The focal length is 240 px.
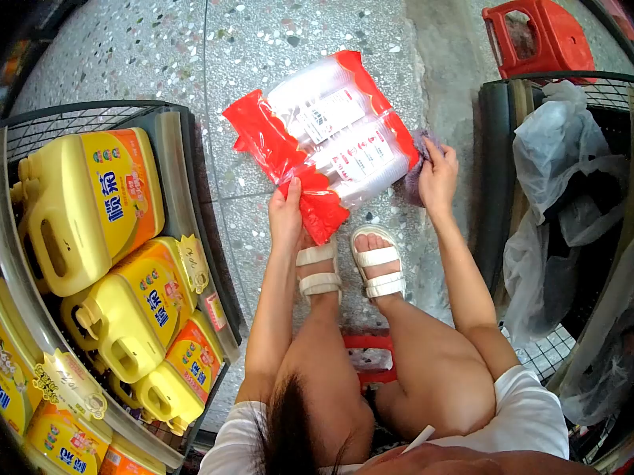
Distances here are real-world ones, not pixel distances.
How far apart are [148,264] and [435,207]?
484mm

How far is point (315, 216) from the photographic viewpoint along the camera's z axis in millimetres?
413

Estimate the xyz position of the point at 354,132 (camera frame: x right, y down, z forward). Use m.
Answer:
(0.058, -0.169, 0.361)

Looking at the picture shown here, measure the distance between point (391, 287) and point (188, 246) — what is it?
44.3cm

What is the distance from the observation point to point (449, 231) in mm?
348

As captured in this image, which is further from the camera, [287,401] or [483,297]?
[483,297]

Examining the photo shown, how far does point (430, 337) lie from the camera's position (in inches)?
11.34

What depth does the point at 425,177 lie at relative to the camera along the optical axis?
1.193ft

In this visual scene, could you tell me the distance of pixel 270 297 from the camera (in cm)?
36.5

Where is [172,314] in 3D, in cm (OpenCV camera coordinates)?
(-26.6, 13.8, 37.3)

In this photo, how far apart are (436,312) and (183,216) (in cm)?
75.8

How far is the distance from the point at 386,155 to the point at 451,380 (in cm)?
34.3

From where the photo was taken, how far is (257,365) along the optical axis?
1.079ft

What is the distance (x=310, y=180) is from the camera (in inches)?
15.36

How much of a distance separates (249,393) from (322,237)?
11.34 inches

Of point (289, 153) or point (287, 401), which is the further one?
point (289, 153)

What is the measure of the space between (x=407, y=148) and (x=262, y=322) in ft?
1.24

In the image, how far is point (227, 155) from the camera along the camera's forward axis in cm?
51.8

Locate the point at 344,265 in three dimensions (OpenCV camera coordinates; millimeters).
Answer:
(69, 71, 608)

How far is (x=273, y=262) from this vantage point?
0.38 metres
